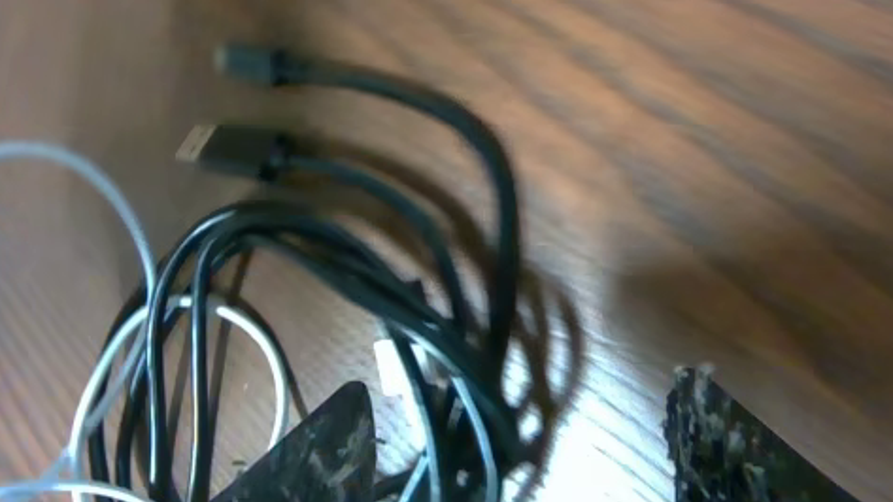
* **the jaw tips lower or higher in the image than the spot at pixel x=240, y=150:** lower
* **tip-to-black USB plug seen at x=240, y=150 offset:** 8.1 centimetres left, 1.4 centimetres up, 10.4 centimetres forward
